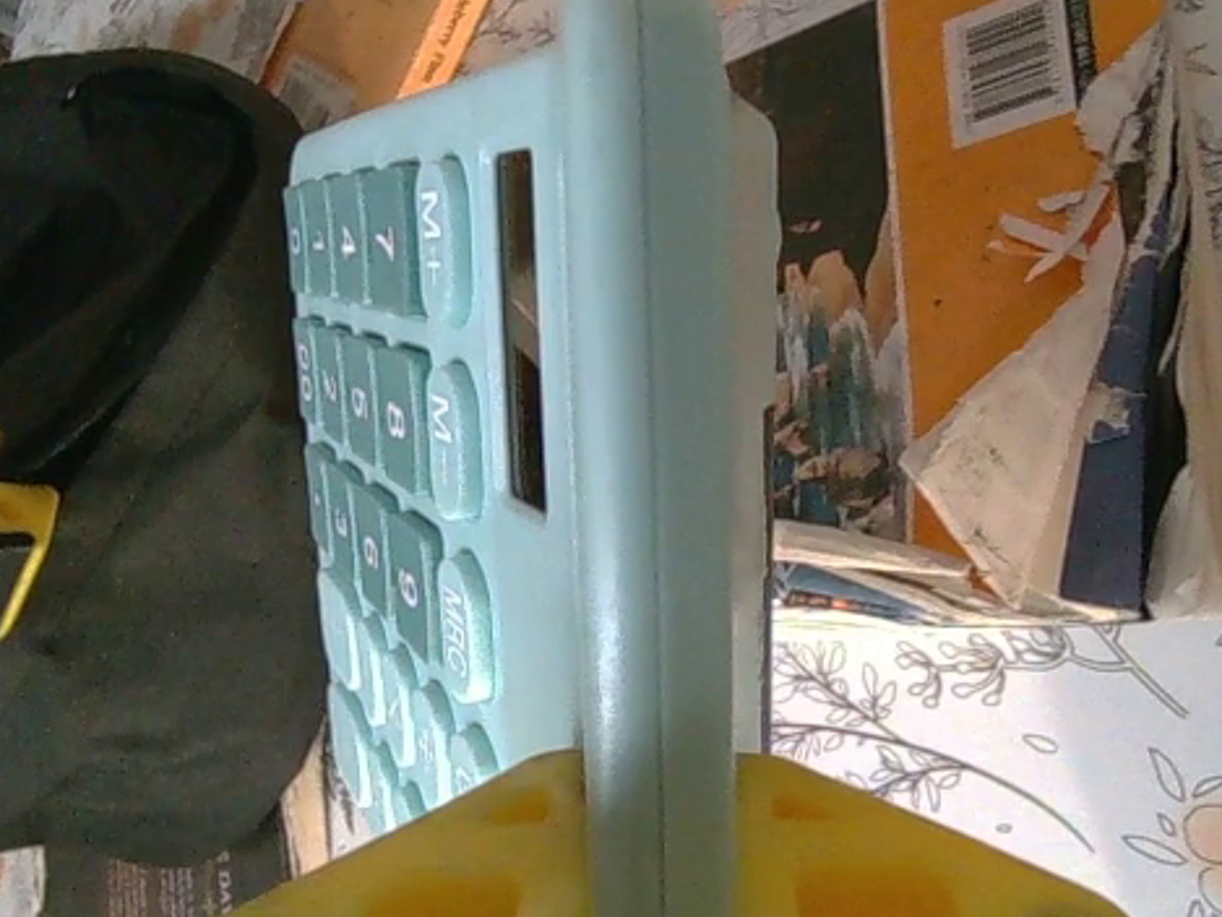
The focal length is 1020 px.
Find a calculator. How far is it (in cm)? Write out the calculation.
Position in the image: (538, 240)
Endpoints: (523, 57), (565, 747)
Span in pixels = √((565 - 523)² + (747 - 57)²) = 691 px
Real span ≈ 5.9 cm
Distance from the camera = focal length × real span / span in pixels = 1020 × 5.9 / 691 = 8.7 cm
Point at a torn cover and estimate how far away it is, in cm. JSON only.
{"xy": [1007, 381], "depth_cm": 19.8}
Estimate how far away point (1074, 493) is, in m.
0.193
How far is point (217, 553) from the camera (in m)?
0.298
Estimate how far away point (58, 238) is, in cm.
41.3
